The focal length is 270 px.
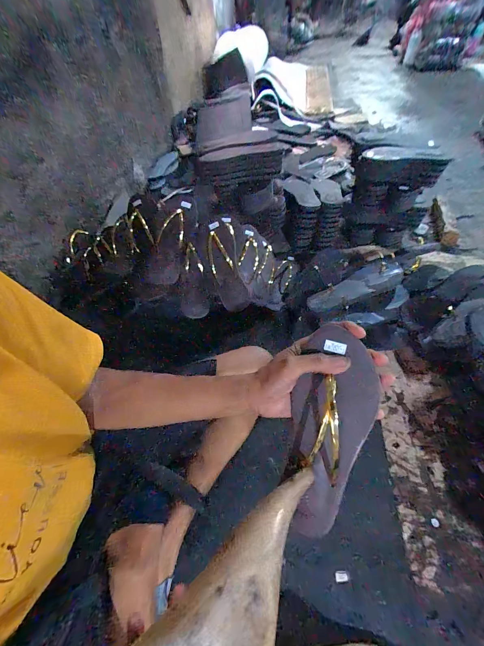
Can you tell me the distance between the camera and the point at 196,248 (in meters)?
0.675

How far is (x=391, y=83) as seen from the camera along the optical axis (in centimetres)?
204.7

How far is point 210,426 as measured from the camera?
485 mm

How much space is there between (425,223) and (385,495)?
895 mm

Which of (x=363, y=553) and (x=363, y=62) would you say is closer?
(x=363, y=553)

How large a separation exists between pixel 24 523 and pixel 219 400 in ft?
0.697

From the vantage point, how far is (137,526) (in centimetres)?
38.9

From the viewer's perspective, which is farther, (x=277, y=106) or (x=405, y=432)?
(x=277, y=106)

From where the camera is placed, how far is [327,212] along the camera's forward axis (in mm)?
882

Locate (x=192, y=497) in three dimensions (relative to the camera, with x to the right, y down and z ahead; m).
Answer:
(-0.081, 0.283, 0.441)

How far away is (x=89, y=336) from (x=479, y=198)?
1.415 m

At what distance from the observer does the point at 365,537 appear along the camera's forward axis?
460 millimetres

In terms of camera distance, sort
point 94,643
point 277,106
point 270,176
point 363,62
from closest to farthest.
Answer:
point 94,643
point 270,176
point 277,106
point 363,62

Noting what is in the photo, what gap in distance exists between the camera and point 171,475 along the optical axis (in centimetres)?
43.8

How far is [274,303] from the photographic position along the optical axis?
0.755 meters

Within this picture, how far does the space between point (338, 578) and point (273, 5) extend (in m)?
2.935

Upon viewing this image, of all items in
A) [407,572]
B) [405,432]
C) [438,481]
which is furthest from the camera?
[405,432]

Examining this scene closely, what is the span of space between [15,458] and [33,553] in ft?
0.319

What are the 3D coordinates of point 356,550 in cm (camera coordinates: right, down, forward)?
(18.9, 37.4, 44.7)

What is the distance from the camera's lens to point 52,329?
29.2 centimetres

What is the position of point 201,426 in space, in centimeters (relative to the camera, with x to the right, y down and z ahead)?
(-7.2, 18.2, 47.7)

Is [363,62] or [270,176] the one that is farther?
[363,62]

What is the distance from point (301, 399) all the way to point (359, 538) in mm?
325
